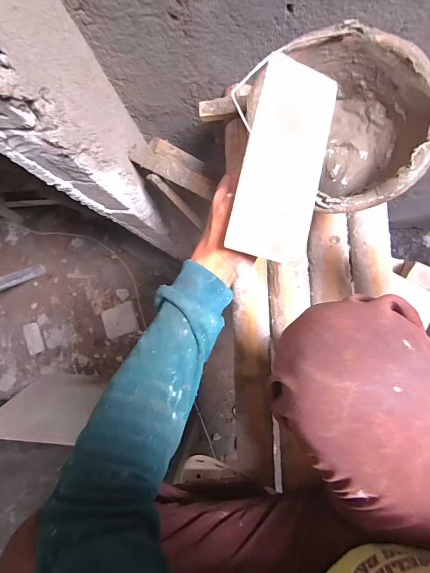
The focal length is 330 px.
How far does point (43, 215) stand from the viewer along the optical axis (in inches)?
77.11

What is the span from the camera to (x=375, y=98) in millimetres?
495

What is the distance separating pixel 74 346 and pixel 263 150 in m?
1.989

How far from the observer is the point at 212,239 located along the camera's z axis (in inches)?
12.05

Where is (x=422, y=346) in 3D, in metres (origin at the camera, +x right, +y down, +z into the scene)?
(0.133, 0.038, 0.210)

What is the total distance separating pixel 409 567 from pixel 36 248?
90.91 inches

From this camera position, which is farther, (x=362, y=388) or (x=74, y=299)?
(x=74, y=299)

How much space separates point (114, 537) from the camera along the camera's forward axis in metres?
0.241

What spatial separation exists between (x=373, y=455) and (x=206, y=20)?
58.3 centimetres

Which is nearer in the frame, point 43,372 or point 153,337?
point 153,337

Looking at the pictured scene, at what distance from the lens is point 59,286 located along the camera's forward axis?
2.007 m

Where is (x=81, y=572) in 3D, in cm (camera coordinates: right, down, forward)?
(-9.3, 19.9, 22.7)

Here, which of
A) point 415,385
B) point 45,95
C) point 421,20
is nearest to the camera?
point 415,385

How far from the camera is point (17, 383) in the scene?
203.9cm

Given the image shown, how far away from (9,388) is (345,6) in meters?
2.396

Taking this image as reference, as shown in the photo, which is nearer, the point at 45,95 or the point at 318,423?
the point at 318,423

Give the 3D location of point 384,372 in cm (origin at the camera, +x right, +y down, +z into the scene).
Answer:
(10.1, 5.2, 19.6)

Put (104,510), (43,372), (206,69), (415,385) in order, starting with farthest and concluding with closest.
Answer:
(43,372)
(206,69)
(104,510)
(415,385)

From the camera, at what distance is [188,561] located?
0.314m

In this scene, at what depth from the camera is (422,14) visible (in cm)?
47.1

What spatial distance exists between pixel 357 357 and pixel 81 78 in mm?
570

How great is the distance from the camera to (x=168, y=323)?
307mm

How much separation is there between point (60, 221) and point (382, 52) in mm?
1906
